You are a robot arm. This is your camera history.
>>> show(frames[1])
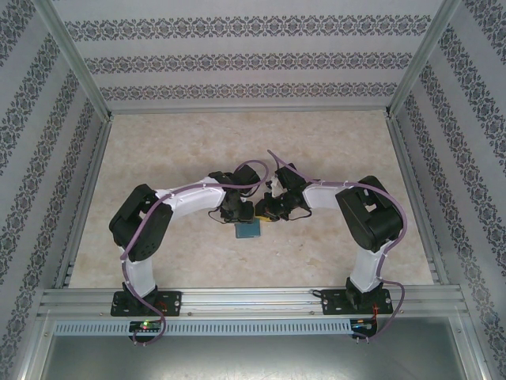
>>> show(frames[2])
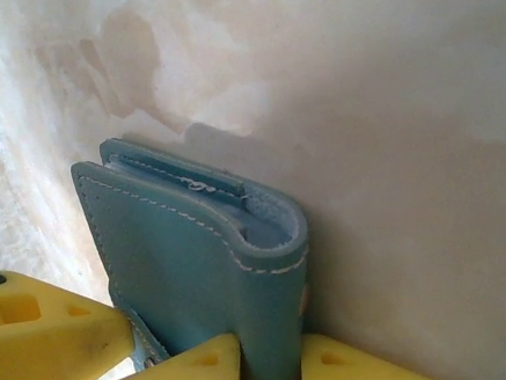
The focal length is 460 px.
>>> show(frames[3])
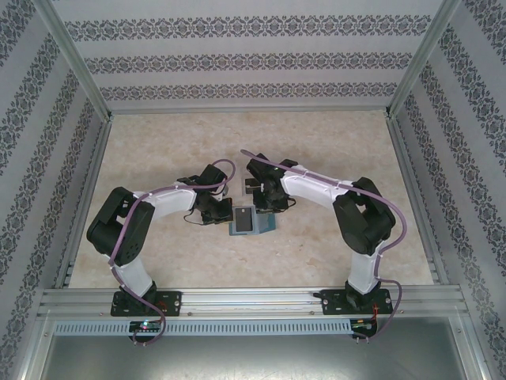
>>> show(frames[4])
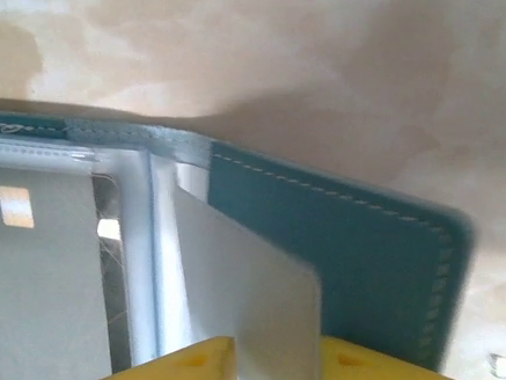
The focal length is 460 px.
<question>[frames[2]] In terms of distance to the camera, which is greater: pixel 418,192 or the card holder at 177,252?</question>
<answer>The card holder at 177,252</answer>
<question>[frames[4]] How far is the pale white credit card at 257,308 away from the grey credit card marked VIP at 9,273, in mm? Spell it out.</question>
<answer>Seventy-seven millimetres</answer>
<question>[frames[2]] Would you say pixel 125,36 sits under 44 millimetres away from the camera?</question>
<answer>No</answer>
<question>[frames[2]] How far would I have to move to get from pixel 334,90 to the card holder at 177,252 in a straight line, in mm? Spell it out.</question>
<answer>Forty-five millimetres</answer>
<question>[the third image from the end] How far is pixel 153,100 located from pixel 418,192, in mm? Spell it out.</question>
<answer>Sixty-seven millimetres</answer>
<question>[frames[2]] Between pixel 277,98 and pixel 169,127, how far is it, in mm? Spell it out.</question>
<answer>Thirty-seven millimetres</answer>
